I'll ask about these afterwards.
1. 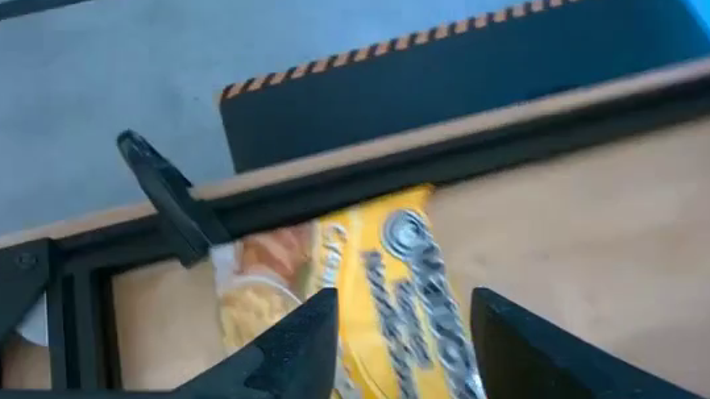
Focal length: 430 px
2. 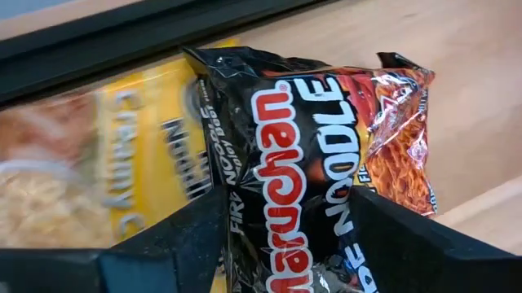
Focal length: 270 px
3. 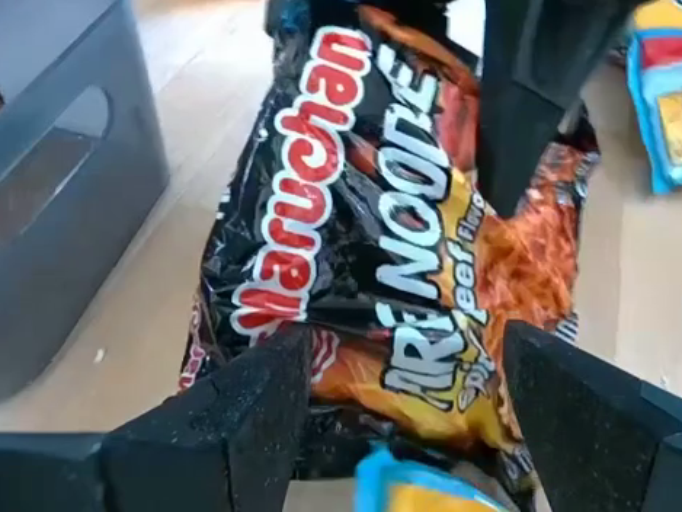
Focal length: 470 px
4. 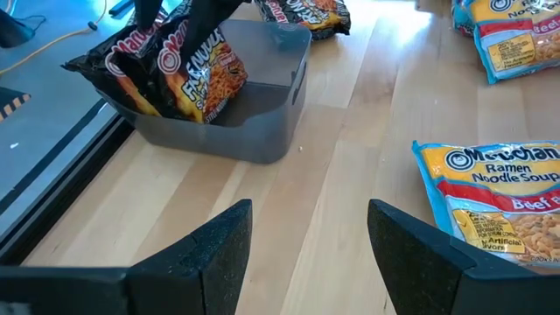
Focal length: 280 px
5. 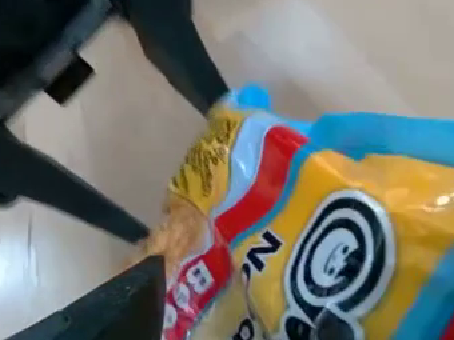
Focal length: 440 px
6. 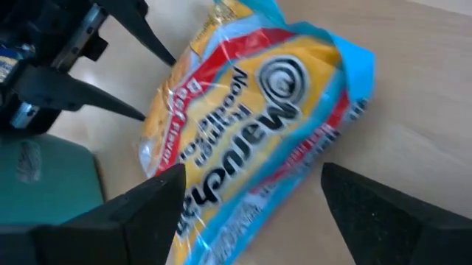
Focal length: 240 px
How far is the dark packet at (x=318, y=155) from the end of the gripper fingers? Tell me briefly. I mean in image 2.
That's about 1.1 inches.

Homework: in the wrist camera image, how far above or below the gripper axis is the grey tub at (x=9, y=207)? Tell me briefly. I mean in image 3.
It's 1.0 inches up.

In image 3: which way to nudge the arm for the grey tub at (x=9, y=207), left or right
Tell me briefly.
That's left.

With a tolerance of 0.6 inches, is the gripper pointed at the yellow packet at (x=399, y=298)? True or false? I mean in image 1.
False

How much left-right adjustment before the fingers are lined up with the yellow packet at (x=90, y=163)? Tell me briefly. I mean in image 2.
Probably 2.9 inches to the left.

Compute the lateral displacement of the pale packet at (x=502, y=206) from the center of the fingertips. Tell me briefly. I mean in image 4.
Best guess: 6.6 inches to the right.

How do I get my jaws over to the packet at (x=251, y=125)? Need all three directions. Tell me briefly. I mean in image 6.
0.1 inches to the left, 0.8 inches up and 0.3 inches forward, relative to the hand.

